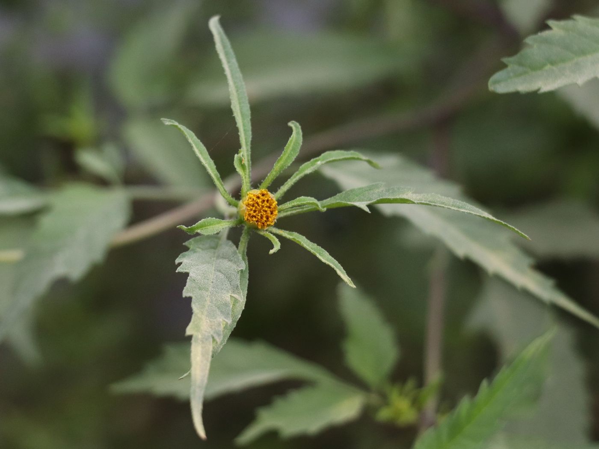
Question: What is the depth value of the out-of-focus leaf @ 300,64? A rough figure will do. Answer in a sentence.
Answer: It's about 31 centimeters away.

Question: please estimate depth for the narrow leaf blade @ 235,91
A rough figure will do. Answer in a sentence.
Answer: I'd estimate 16 centimeters.

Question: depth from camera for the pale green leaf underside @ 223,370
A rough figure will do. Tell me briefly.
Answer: About 21 centimeters from the camera.

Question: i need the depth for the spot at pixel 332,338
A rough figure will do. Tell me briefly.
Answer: Roughly 37 centimeters.

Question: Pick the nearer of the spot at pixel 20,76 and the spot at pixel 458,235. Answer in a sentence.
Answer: The spot at pixel 458,235 is in front.

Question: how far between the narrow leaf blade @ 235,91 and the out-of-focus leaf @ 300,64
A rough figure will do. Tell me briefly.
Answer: About 15 centimeters.

